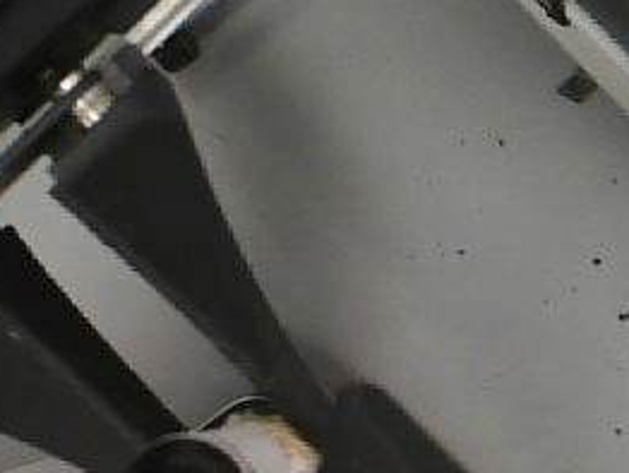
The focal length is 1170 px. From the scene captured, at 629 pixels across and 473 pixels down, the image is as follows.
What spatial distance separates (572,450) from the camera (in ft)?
3.704

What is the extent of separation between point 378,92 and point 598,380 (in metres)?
0.372

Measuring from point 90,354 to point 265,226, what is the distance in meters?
1.104

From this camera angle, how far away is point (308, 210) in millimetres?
1273

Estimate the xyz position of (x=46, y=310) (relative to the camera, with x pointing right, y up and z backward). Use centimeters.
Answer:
(-4.1, -1.2, -17.8)

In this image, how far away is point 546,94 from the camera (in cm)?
123.3

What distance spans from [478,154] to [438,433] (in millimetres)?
284

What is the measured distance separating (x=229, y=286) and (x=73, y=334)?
26 mm

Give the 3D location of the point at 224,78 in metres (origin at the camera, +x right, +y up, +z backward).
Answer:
(-0.103, 0.184, -1.357)

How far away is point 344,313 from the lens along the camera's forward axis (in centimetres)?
122.9

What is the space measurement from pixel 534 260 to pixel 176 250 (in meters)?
1.039

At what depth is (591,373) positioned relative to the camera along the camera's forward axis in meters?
1.143

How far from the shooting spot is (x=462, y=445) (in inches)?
45.54

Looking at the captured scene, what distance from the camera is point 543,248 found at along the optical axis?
119.0cm

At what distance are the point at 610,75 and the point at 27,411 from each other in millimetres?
609

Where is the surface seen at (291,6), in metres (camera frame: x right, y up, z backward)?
(-0.025, 0.265, -1.350)

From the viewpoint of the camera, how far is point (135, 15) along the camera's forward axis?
7.25 inches

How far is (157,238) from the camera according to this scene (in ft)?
0.574
